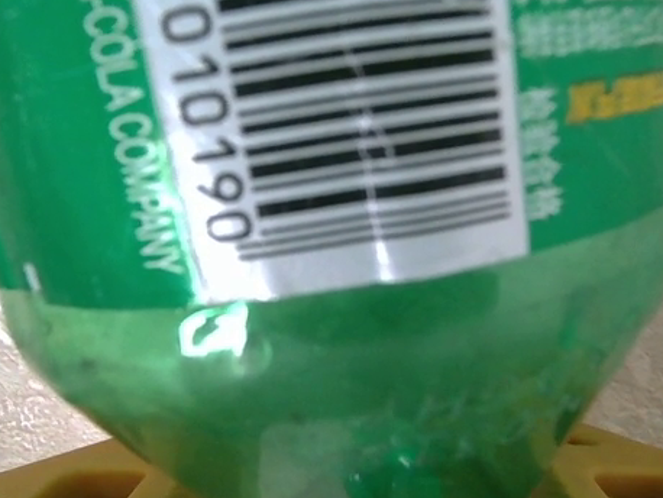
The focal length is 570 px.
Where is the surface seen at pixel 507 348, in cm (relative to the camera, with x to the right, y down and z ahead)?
(1.4, 0.8, 4.5)

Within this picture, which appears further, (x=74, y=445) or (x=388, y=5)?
(x=74, y=445)

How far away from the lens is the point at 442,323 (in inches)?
1.69

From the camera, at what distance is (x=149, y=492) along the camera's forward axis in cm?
6.8

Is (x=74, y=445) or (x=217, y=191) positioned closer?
(x=217, y=191)

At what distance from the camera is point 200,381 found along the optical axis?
1.74 inches

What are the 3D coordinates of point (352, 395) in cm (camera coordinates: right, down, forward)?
(0.2, 1.1, 4.5)

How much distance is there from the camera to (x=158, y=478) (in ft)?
0.23

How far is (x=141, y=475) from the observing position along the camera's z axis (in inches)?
2.87

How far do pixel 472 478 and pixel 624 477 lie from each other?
1.17 inches

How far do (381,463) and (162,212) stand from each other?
2.8 cm

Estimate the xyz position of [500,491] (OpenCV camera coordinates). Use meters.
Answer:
(0.017, 0.024, 0.056)

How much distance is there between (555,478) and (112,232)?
0.06 metres

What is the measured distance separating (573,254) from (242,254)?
1.00 inches

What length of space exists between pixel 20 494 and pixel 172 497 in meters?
0.02

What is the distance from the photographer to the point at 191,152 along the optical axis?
0.129ft

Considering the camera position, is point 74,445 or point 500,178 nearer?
point 500,178

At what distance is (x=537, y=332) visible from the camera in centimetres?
4.5

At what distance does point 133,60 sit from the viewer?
3.8cm

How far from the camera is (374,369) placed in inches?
1.72

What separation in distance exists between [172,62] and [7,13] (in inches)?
0.45
